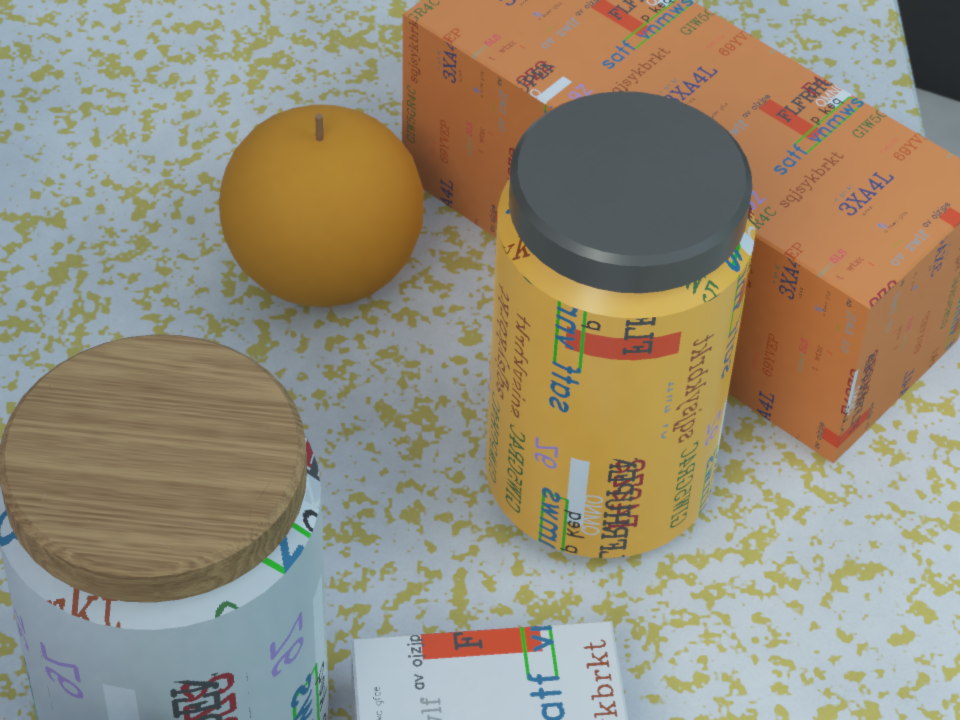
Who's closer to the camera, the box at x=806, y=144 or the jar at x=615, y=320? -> the jar
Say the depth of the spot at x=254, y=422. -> 24.1 in
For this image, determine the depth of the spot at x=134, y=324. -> 31.7 in
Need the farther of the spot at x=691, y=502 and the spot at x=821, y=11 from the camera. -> the spot at x=821, y=11
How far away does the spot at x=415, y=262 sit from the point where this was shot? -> 32.6 in
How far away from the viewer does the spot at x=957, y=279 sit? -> 30.3 in
